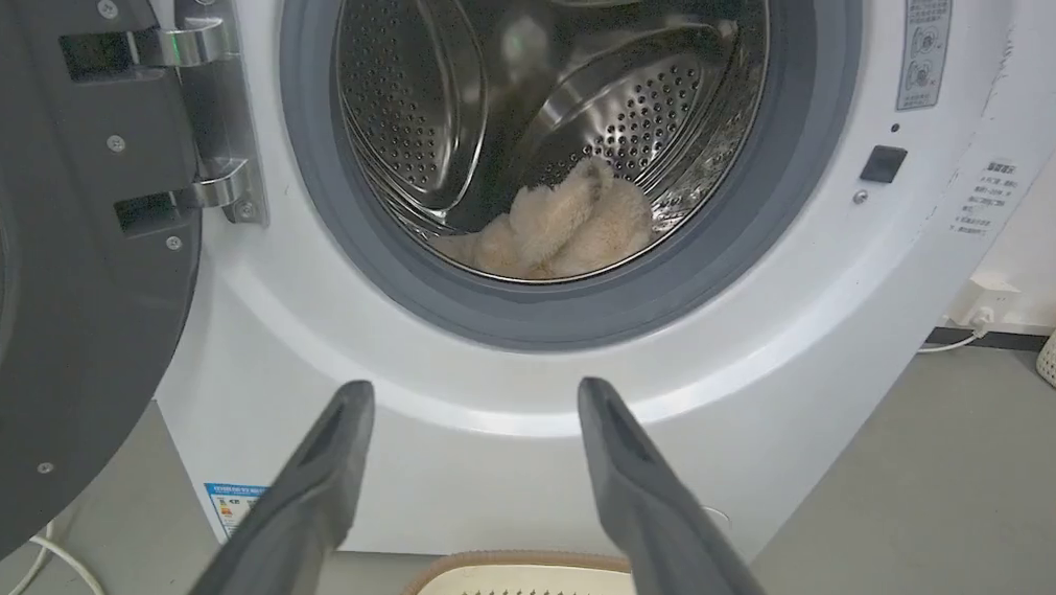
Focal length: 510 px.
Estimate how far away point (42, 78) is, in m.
0.209
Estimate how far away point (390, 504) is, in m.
0.506
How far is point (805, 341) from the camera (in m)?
0.382
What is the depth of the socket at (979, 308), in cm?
96.0
